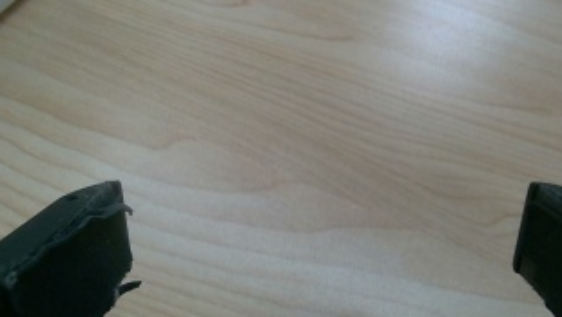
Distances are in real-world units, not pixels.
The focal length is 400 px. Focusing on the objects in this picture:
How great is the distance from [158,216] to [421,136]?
128 millimetres

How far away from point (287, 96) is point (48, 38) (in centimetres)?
13.1

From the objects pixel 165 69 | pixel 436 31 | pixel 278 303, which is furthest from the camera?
pixel 436 31

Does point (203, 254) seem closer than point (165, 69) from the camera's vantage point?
Yes

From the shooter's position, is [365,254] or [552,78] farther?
[552,78]

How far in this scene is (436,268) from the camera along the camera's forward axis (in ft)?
0.529

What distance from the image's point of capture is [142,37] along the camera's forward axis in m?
0.215

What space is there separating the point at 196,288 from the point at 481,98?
0.556 ft

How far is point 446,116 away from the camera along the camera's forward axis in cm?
19.9

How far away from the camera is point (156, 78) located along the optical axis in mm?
202

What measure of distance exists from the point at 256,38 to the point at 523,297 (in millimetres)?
178

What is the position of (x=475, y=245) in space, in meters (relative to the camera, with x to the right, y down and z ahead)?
(0.084, 0.038, 0.167)

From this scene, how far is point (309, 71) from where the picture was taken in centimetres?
20.9

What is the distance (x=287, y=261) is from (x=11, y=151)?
0.133 metres

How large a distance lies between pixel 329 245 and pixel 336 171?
3.5 cm

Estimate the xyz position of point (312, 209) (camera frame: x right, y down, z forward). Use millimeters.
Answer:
(14, 22, 172)

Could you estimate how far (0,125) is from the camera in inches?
7.28

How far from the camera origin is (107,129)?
0.611 feet

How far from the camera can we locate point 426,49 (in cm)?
22.0

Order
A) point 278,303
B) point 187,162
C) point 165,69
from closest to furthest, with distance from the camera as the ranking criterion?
point 278,303, point 187,162, point 165,69

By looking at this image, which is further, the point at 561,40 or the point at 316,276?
the point at 561,40

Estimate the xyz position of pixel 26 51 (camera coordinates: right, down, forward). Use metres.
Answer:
(-0.131, -0.055, 0.206)

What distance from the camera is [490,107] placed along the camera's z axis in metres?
0.203
